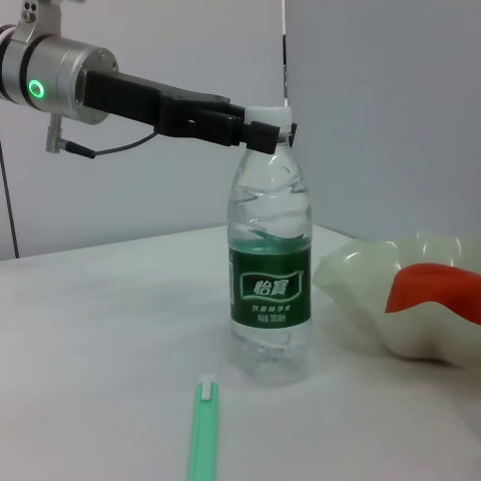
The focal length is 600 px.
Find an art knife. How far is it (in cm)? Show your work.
Pixel: (202, 431)
Opposite edges: (191, 427), (216, 428)
Span in pixels = √((216 - 191)² + (428 - 427)²) = 25 px
Physical span ≈ 1.5 cm
Depth = focal length × physical span / span in pixels = 600 × 1.5 / 25 = 36.0 cm
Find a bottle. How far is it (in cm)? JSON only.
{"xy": [270, 271], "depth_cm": 42.0}
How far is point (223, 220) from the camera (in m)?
0.914
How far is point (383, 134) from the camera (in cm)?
72.4
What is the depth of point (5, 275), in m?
0.717
